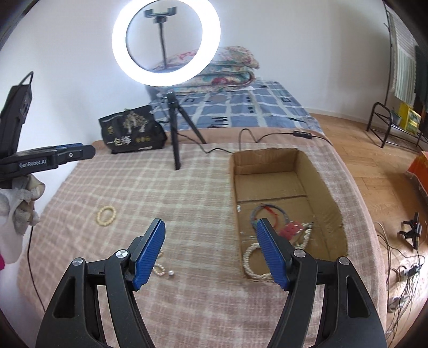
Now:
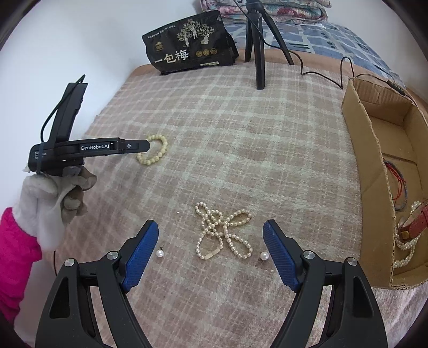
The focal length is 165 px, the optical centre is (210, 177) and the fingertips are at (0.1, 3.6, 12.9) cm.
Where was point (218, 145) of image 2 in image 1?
[145, 213]
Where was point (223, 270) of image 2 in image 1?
[150, 283]
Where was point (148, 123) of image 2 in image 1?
[103, 196]
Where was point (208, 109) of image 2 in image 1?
[141, 188]
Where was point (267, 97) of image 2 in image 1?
[178, 177]
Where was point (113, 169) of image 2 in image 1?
[81, 227]
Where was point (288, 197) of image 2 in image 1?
[184, 240]
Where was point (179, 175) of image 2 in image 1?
[123, 231]
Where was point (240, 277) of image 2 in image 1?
[160, 287]
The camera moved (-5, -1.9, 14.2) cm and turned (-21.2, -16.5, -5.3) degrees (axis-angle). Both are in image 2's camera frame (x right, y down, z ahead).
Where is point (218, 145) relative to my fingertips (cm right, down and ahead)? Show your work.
In image 1: (145, 213)
Lens distortion: too large to triangulate
Estimated depth ≈ 21.8 cm
Right of the camera = (x − centre x) × depth ÷ focal length = (218 − 210) × 21.8 ÷ 165 = 1.1 cm
Down from the camera = (y − centre y) × depth ÷ focal length = (145 − 177) × 21.8 ÷ 165 = -4.2 cm
From the fingertips = (right, down, depth) − fingertips = (1.1, -4.2, 21.8) − (0.1, 3.6, 12.9) = (1.0, -7.8, 8.9) cm
If I closed now, would that point be between the fingertips? no
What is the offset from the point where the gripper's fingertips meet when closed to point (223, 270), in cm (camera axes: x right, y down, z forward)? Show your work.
In image 1: (150, 283)
Lens distortion: too large to triangulate
Estimated depth ≈ 14.6 cm
Right of the camera ≈ 1.3 cm
Down from the camera ≈ 9.2 cm
From the fingertips = (right, down, depth) − fingertips = (1.3, 9.2, 14.6) − (0.1, 3.6, 12.9) = (1.2, 5.6, 1.7) cm
If I closed now, would that point be between the fingertips? no
